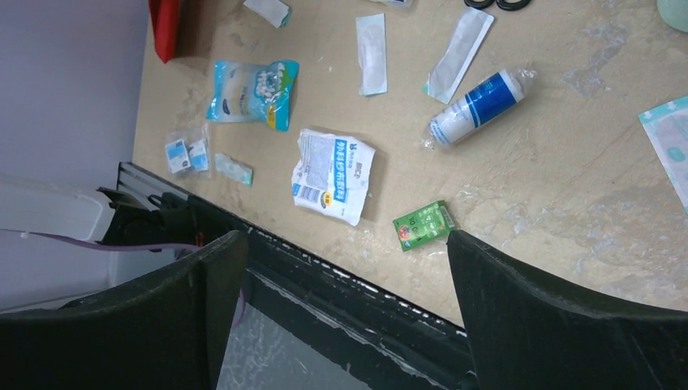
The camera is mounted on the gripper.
1. From the camera's point of view, is the crumpled white packet @ (334, 175) or the pale blue packet @ (251, 91) farther away? Return JSON.
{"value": "pale blue packet"}
2. Please determine whether the blue-and-white bottle @ (479, 106) is closer to the camera than the small green box @ (423, 225). Return JSON.
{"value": true}
3. Relative to the surface at (667, 336), how far back does the surface at (3, 162) sit? Report lengths in m. Return JSON.
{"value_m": 0.549}
4. How far apart are the small green box @ (423, 225) and the pale blue packet @ (251, 91) in real space, point to point? Report lengths in m. Return JSON.
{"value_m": 0.305}
5. I'd like to know which is nearer the camera: the surface at (238, 266) or the surface at (51, 17). Return JSON.
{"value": "surface at (238, 266)"}
6. Give the 3D distance separating the surface at (667, 336) and the crumpled white packet @ (334, 175). Report lengths in m. Return JSON.
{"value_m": 0.370}
